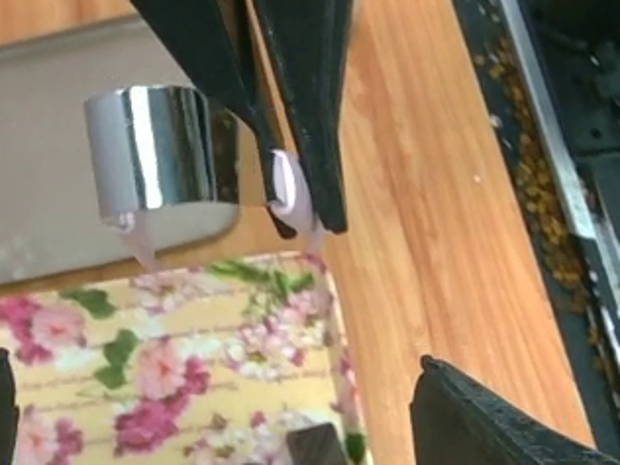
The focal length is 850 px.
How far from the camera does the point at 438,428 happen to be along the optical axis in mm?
133

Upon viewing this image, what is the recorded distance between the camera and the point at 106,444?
45.1cm

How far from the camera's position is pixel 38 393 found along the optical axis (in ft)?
1.530

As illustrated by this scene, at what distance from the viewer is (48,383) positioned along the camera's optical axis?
469 mm

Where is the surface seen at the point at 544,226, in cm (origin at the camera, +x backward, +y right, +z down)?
(-53.0, 13.9, -0.3)

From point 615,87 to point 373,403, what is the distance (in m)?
0.247

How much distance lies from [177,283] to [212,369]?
5.6 centimetres

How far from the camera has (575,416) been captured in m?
0.457

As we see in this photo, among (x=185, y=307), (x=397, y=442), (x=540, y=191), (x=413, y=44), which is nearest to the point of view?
(x=397, y=442)

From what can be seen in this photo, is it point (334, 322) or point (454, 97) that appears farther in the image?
point (454, 97)

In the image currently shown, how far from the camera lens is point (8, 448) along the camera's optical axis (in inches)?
5.37

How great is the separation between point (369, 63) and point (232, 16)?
1.270ft

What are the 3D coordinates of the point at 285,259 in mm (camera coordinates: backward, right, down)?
(-493, -15, 16)

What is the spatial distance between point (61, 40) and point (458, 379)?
52.3cm

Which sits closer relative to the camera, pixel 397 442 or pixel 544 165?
pixel 397 442

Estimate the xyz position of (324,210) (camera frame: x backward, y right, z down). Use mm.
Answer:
(-221, 3, -5)

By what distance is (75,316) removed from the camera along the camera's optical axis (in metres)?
0.489

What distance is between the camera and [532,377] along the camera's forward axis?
0.469 m

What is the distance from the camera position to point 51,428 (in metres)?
0.456

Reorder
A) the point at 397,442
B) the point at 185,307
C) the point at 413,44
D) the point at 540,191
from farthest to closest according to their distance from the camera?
1. the point at 413,44
2. the point at 540,191
3. the point at 185,307
4. the point at 397,442

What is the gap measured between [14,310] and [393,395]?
0.735 feet

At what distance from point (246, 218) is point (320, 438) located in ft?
0.484

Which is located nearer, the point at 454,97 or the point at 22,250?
the point at 22,250
